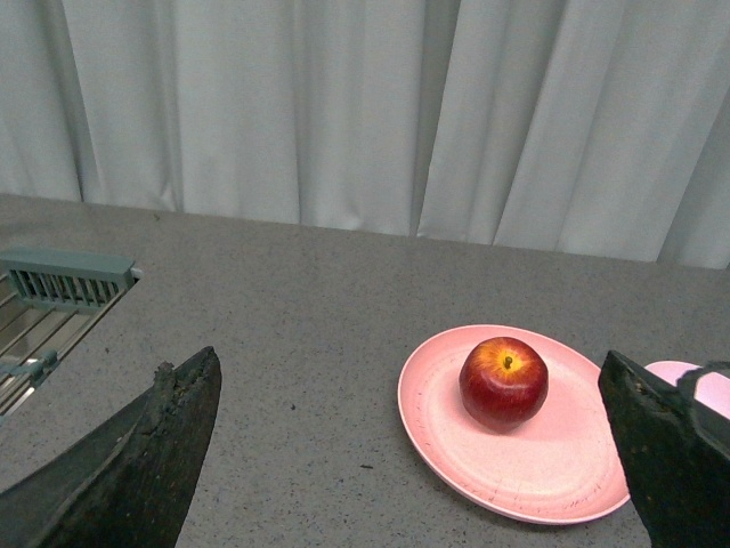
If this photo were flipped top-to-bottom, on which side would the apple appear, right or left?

Right.

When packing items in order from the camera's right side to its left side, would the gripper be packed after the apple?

Yes.

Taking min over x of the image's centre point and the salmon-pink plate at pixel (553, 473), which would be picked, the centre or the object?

The centre.

